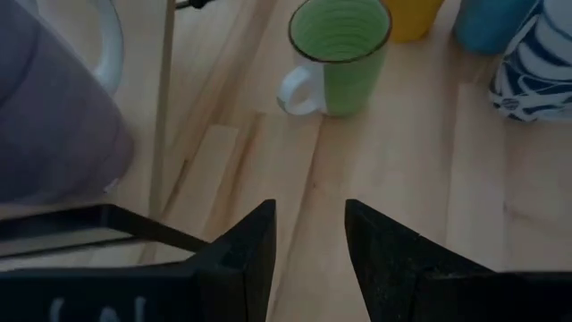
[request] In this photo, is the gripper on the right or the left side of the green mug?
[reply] left
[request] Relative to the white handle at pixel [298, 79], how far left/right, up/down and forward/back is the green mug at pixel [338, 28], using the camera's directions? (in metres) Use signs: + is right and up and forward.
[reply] [0.039, 0.058, 0.029]
